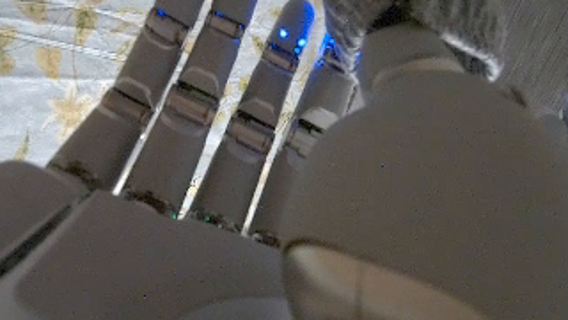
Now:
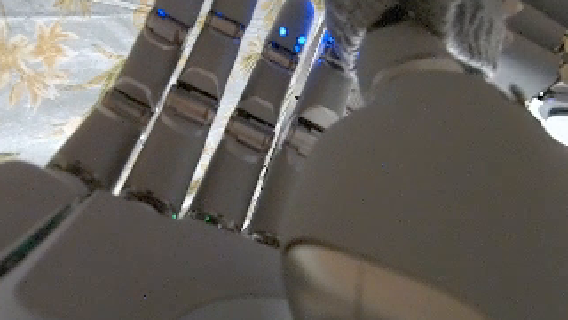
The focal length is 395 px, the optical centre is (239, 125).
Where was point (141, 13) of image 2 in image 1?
hidden
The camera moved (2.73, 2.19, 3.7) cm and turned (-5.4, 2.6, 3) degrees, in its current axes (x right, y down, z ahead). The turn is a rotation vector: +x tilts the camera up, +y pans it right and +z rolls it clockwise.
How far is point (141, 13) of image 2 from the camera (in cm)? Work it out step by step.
Match in image 1: hidden, so can't triangulate
Depth ≈ 52.1 cm
